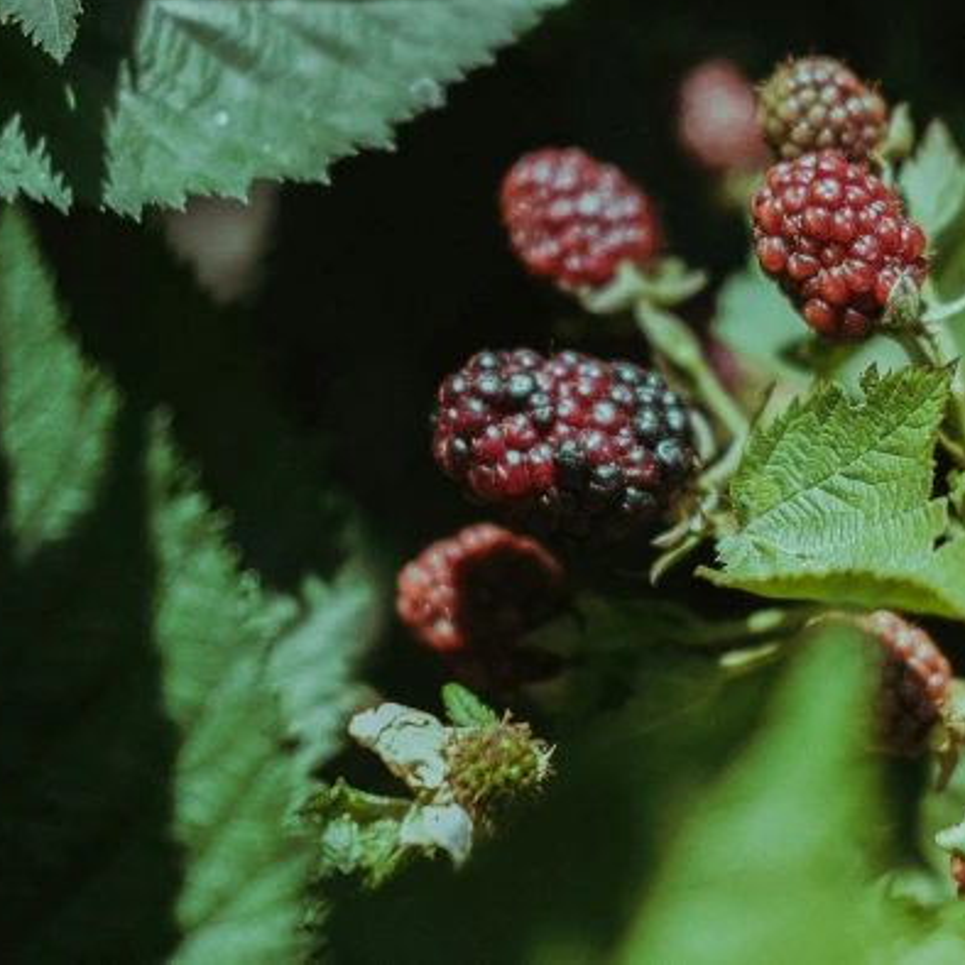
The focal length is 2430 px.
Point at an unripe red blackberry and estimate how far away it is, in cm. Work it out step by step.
Pixel: (566, 442)
Edge pixels: (434, 412), (696, 469)
Span in pixels = √((696 − 434)² + (469 − 412)²) = 268 px
Actual span ≈ 2.2 cm
Depth = focal length × actual span ÷ span in pixels = 2430 × 2.2 ÷ 268 = 19.9 cm
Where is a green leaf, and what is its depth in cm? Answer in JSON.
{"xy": [860, 508], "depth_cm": 19.9}
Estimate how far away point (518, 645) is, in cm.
21.0
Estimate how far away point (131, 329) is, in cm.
23.5
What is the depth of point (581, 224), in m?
0.23
